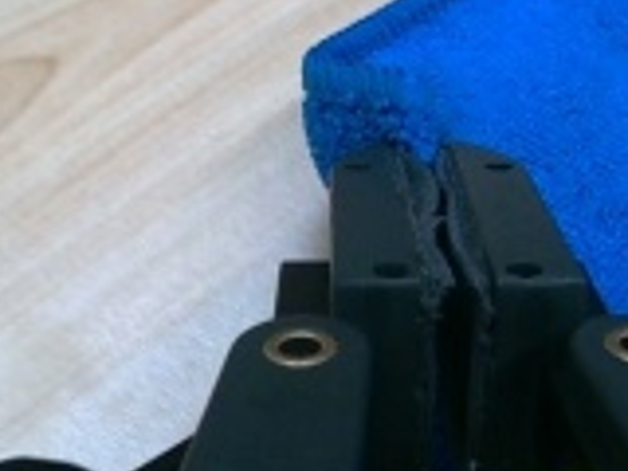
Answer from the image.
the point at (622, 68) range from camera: 0.150 meters
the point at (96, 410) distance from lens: 0.125 meters
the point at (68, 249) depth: 0.139 meters
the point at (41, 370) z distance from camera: 0.128 meters
